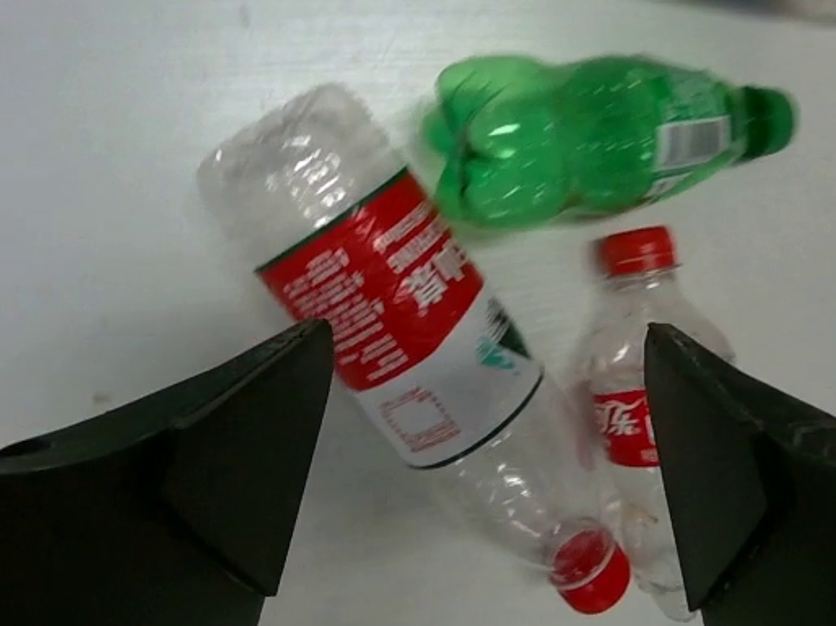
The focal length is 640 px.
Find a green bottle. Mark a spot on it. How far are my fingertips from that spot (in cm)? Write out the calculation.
Where the fingertips would meet: at (485, 336), depth: about 14.9 cm
Green bottle: at (586, 135), depth: about 21.4 cm
Forward = object depth - fingertip depth = 21.4 - 14.9 = 6.5 cm
Right of the fingertips: about 3.2 cm
Down from the fingertips: about -6.0 cm
Distance = sqrt(forward^2 + right^2 + down^2) = sqrt(6.5^2 + 3.2^2 + (-6.0)^2) = 9.4 cm
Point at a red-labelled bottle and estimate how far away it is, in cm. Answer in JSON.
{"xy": [400, 340], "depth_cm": 20.4}
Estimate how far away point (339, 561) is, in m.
0.269
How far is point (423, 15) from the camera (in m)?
0.253
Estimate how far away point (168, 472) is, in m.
0.081
